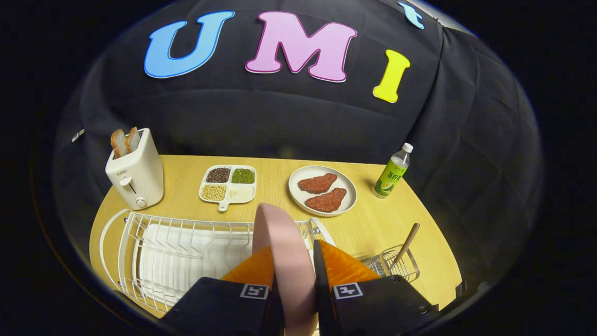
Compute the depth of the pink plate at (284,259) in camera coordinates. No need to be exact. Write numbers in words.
nine centimetres
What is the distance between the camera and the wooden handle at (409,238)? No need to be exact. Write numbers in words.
twenty-three centimetres
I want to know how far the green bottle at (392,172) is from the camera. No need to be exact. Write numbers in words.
forty-four centimetres
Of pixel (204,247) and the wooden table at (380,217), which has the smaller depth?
pixel (204,247)
